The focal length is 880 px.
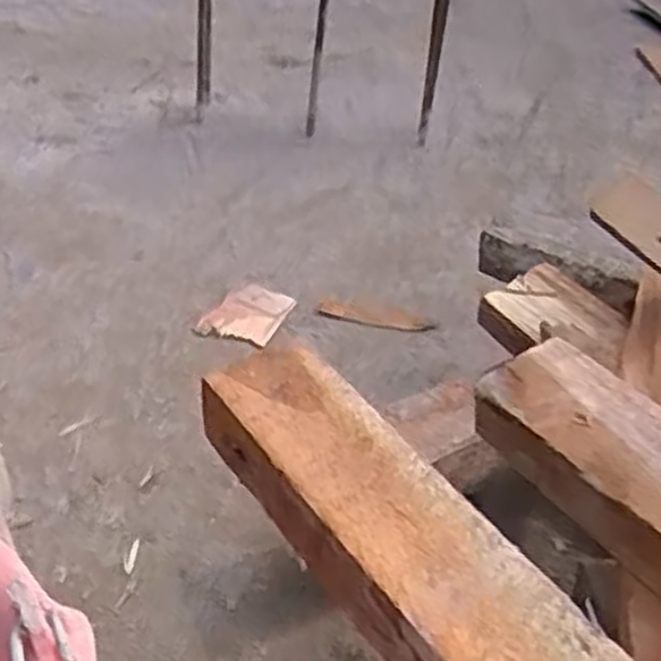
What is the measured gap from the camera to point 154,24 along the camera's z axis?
1.74 metres

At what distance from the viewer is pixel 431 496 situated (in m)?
0.35

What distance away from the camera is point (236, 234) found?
38.97 inches

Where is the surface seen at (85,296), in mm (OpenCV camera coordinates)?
(-236, -33, 840)

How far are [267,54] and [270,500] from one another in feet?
4.85

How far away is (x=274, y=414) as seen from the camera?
0.38m

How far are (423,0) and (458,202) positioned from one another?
1292mm

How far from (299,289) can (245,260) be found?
0.08m

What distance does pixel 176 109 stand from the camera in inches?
52.79

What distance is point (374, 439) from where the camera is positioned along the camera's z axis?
0.37m

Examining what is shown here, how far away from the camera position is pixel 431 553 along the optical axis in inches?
13.07

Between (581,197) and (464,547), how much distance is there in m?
0.98

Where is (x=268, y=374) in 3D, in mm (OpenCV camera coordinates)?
(-29, 20, 399)

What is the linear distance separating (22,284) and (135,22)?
1067 millimetres

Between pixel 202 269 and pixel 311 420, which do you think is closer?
pixel 311 420

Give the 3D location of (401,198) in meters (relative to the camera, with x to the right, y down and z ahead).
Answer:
(0.091, -0.167, 1.112)

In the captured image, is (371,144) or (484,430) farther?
(371,144)

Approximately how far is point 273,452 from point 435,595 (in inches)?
3.52

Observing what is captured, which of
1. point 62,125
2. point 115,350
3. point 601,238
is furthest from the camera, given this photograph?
point 62,125

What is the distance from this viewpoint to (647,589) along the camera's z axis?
14.76 inches

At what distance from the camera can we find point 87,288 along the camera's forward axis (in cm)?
85.5

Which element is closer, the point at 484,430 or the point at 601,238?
the point at 484,430

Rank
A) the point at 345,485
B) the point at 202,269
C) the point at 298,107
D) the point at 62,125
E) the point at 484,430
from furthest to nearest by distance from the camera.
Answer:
the point at 298,107 → the point at 62,125 → the point at 202,269 → the point at 484,430 → the point at 345,485
